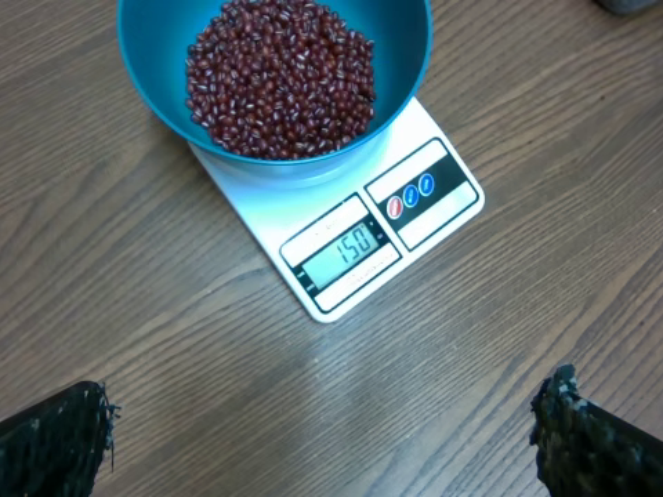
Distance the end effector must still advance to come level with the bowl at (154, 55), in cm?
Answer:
21
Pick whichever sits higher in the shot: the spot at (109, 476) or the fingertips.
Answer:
the fingertips
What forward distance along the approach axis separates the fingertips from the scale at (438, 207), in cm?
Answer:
23
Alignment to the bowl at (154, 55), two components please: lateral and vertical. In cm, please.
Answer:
left: 10, then up: 6
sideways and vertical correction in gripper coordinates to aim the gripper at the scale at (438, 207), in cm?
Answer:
right: 8, then down: 4
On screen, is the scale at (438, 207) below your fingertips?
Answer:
no
